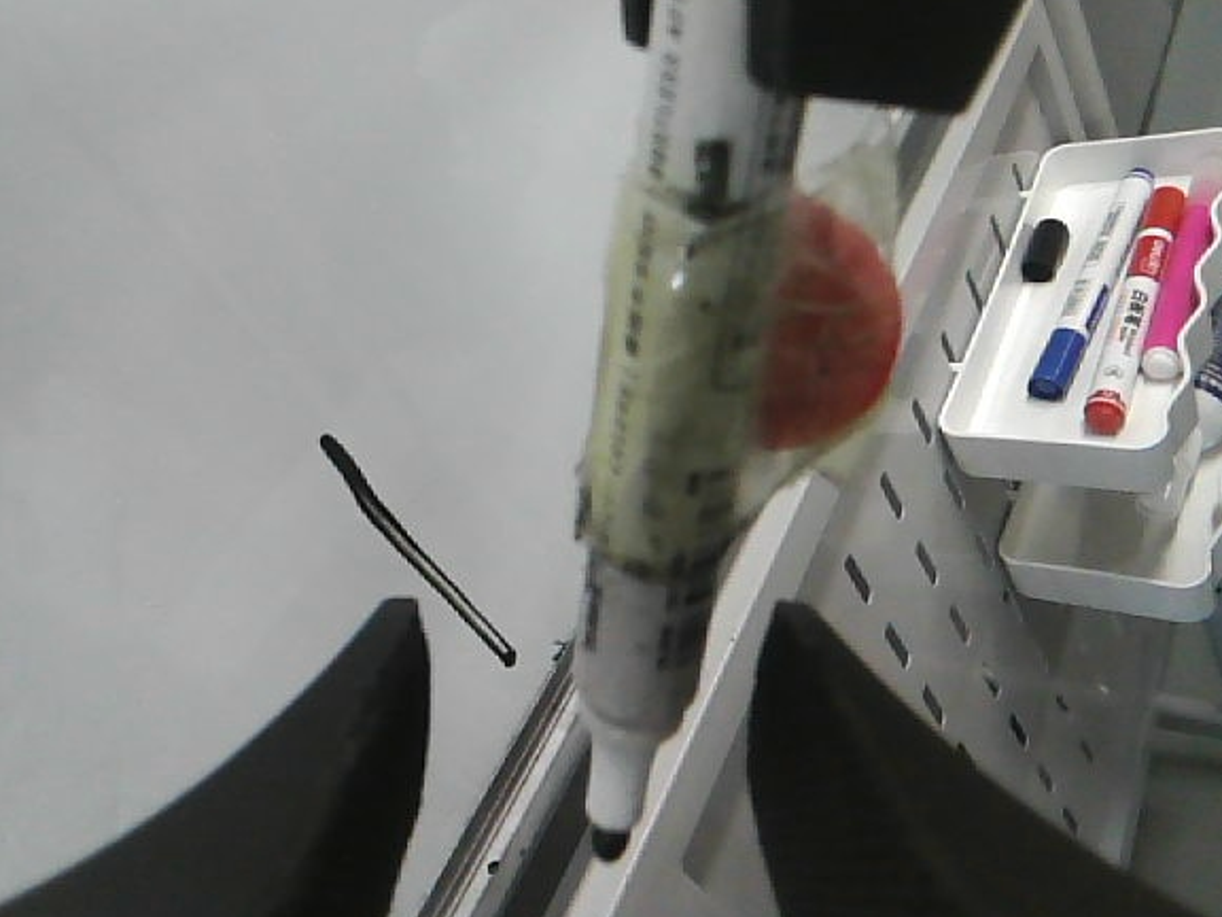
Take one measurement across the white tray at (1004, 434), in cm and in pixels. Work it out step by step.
Actual span ≈ 9.3 cm
Edges: (997, 279), (1208, 326)
Apparent span = sqrt((1208 - 997)^2 + (326 - 279)^2) = 216 px
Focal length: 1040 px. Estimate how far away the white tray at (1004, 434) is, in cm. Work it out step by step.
Depth = focal length * actual span / apparent span = 1040 * 9.3 / 216 = 44.8 cm
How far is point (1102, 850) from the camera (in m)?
0.571
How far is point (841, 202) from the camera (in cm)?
10.6
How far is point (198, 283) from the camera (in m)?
0.197
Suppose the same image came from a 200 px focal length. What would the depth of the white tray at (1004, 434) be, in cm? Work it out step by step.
Depth = focal length * actual span / apparent span = 200 * 9.3 / 216 = 8.6 cm
